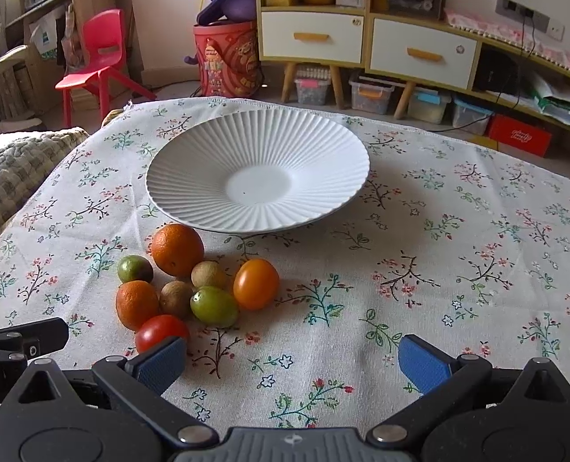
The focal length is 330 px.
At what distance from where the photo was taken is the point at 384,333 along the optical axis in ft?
0.709

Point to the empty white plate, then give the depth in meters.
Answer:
[188,169], 0.324 meters

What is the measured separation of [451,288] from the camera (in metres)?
0.240

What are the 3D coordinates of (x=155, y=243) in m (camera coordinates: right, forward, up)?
(-0.099, 0.239, -0.008)

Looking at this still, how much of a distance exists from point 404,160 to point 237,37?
102.7 cm

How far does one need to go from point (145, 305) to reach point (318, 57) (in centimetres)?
111.4

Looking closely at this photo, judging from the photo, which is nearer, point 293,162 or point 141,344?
point 141,344

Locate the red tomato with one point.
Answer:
(160,332)

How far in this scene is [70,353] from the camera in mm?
199

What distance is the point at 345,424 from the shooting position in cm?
16.8

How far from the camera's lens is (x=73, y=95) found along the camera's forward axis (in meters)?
1.326

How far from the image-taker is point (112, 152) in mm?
394

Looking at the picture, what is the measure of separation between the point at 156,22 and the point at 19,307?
1.629 m

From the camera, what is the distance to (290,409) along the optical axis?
17.7 centimetres

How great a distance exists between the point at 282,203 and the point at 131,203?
16.2 cm

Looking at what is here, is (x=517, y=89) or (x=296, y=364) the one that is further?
(x=517, y=89)

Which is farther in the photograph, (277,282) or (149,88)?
(149,88)

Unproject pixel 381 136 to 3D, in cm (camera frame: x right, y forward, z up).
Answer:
(12.6, 41.2, 12.7)

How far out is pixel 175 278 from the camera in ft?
0.825
